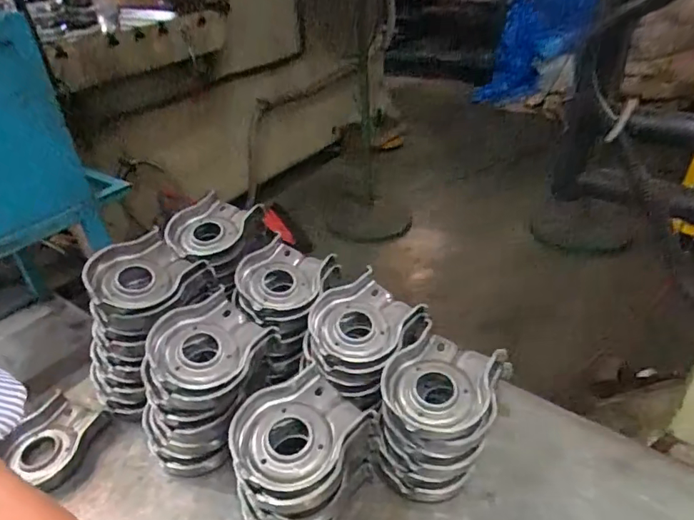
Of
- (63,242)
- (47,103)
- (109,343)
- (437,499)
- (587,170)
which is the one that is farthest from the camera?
(63,242)

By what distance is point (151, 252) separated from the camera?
0.618 m

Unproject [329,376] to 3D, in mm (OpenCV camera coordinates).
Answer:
(-19, 127, 538)

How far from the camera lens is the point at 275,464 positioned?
1.446 feet

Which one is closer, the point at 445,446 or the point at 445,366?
the point at 445,446

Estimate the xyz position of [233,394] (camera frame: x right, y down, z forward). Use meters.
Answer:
(-0.117, 0.138, 0.504)

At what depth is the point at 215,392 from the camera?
19.29 inches

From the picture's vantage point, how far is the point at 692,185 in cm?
41.3

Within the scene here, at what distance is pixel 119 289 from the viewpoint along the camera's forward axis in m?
0.560

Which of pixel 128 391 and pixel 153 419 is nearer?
pixel 153 419

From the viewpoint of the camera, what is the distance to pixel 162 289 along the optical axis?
58.6 centimetres

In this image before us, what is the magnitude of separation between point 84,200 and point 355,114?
1619mm

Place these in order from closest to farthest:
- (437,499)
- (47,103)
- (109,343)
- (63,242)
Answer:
(437,499)
(109,343)
(47,103)
(63,242)

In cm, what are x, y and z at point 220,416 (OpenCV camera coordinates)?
(-13.0, 16.3, 50.7)

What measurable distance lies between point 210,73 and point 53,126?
59.13 inches

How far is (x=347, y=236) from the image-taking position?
2.529 metres

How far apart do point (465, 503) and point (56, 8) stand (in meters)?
1.826

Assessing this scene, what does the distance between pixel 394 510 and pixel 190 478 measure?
0.756 ft

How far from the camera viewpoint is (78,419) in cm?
62.2

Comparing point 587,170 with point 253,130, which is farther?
point 253,130

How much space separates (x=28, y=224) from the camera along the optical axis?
1139mm

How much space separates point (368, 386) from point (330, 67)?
215.4cm

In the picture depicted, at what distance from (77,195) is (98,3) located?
89.0cm
